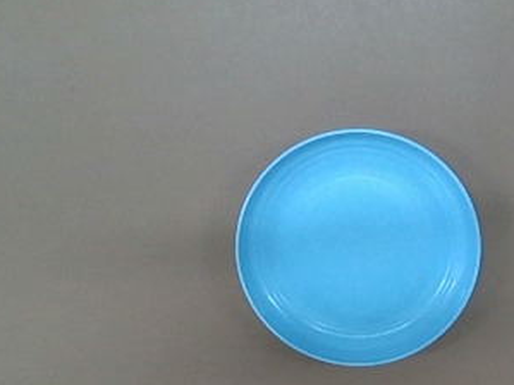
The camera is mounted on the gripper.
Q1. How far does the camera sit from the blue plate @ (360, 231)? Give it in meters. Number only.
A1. 0.550

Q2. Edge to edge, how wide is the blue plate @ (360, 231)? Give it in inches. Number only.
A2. 7.7

